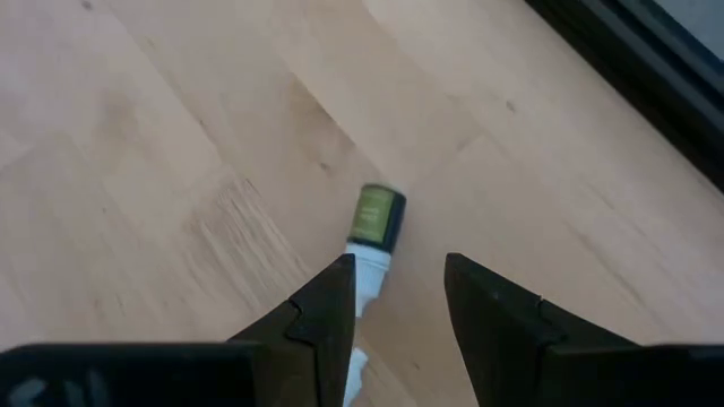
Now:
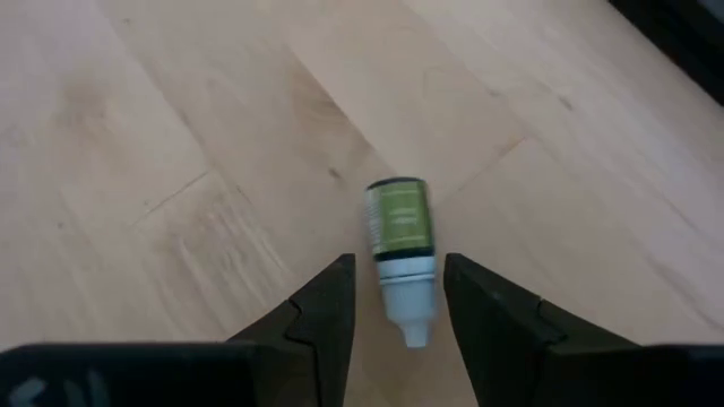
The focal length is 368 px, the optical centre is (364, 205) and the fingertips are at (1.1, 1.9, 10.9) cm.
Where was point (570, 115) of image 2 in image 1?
[514, 117]
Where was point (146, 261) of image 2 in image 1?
[175, 238]
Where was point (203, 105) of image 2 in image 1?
[216, 112]
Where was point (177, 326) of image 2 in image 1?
[202, 289]
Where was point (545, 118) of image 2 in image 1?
[494, 119]
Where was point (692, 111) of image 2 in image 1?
[611, 113]
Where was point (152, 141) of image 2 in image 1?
[175, 142]
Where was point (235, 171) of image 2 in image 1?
[245, 165]
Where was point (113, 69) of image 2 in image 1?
[141, 84]
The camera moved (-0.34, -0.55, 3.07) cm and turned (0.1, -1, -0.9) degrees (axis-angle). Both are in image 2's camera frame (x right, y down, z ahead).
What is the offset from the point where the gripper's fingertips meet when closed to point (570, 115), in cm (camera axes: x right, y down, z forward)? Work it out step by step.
In image 1: (514, 117)
Lens distortion: small
Corrected for the turn = (514, 117) rotated by (-0.1, 1, 0.9) degrees = (523, 119)
Disparity in x = 523 - 570 = -47 px
Pixels from centre = 523 - 364 = 159 px
Depth = (focal length * move right - pixels from centre * move ahead) / disparity = (368 * (-0.34) - 159 * 3.07) / (-47) = (-125.12 - 488.13) / (-47) = -613.25 / (-47) = 13.0 cm
Right of the camera = (x - centre x) * depth / focal length = (570 - 364) * 13.0 / 368 = 7.3 cm
Down from the camera = (y - centre y) * depth / focal length = (115 - 205) * 13.0 / 368 = -3.2 cm
Offset = (right, down, depth) - fingertips = (7.3, -3.2, 13.0) - (1.1, 1.9, 10.9) = (6.2, -5.1, 2.1) cm
Between the fingers? no
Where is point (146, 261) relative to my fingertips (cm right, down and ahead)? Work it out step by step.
In image 1: (175, 238)
Lens distortion: small
Corrected for the turn = (175, 238) rotated by (-0.1, 1, 0.9) degrees = (183, 235)
Disparity in x = 183 - 146 = 37 px
Pixels from centre = 183 - 364 = -181 px
Depth = (focal length * move right - pixels from centre * move ahead) / disparity = (368 * (-0.34) - (-181) * 3.07) / 37 = (-125.12 - (-555.67)) / 37 = 430.55 / 37 = 11.6 cm
Right of the camera = (x - centre x) * depth / focal length = (146 - 364) * 11.6 / 368 = -6.9 cm
Down from the camera = (y - centre y) * depth / focal length = (261 - 205) * 11.6 / 368 = 1.8 cm
Offset = (right, down, depth) - fingertips = (-6.9, 1.8, 11.6) - (1.1, 1.9, 10.9) = (-8.0, -0.1, 0.7) cm
Between the fingers? no
